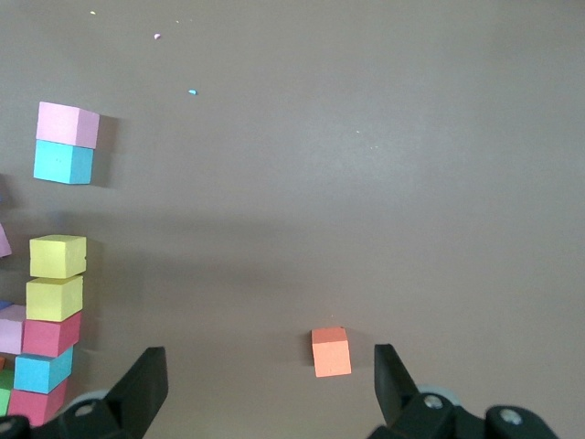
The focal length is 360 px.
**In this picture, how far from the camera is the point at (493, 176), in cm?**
60.8 centimetres

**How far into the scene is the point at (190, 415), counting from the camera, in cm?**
66.6 centimetres

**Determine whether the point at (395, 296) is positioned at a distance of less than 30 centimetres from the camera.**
no

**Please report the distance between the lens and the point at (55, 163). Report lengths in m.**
0.556 metres

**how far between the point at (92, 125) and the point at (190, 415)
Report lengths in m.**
0.554 metres

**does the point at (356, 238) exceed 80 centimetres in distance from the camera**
no

